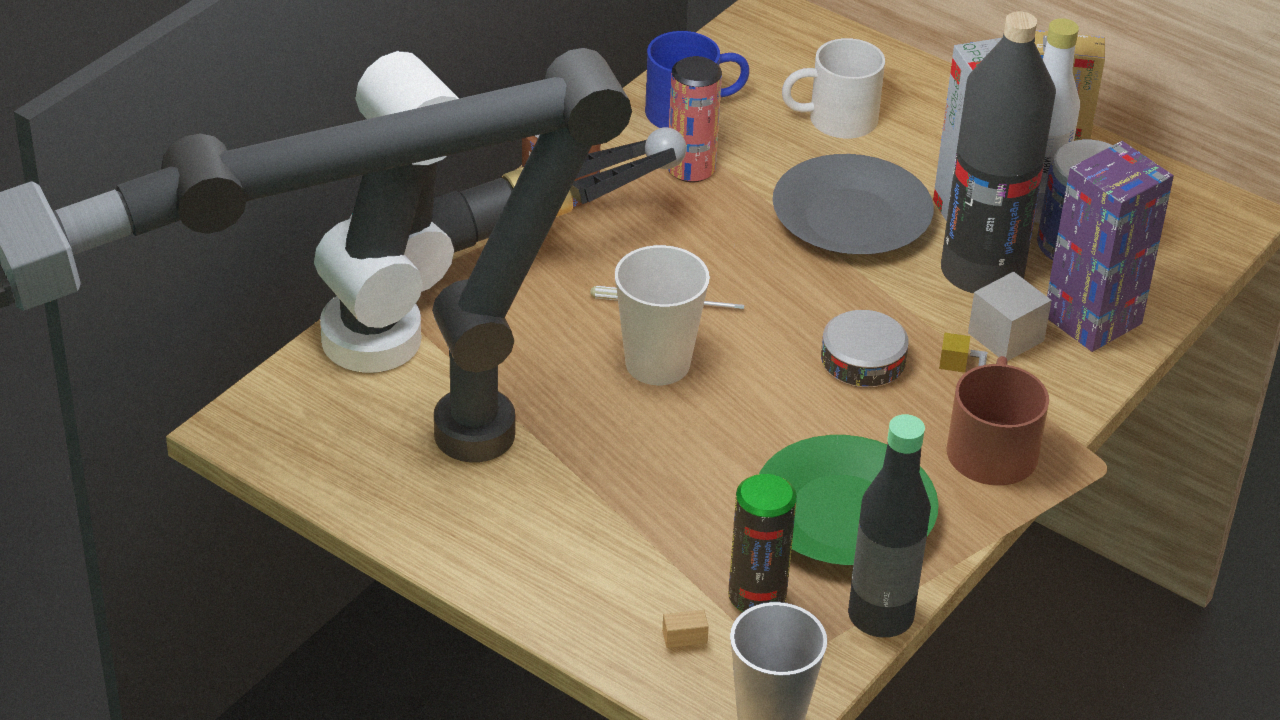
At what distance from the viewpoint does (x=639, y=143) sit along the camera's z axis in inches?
105.64

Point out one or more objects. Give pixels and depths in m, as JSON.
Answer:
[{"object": "plate", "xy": [853, 203], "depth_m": 2.775}, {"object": "can", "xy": [696, 115], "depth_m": 2.735}]

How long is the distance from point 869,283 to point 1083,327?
22.6cm

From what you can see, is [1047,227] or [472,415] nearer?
[472,415]

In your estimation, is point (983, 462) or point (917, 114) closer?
point (983, 462)

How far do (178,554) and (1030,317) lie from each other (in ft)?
3.119

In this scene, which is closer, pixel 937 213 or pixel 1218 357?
pixel 937 213

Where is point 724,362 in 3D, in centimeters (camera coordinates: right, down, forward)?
(8.4, 0.2, 258.5)

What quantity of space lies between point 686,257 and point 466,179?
508 millimetres

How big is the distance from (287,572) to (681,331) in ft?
2.401

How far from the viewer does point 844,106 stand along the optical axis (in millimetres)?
2839

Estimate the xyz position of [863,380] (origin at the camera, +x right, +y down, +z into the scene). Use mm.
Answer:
(220, 20, 2553)

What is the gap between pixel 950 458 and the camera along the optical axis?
2487 millimetres

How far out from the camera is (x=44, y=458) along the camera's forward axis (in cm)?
333.4

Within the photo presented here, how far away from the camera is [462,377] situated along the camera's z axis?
7.921 feet

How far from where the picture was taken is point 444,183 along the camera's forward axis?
9.616 ft

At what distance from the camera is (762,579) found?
2296 millimetres

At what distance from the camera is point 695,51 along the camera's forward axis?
288.2 centimetres
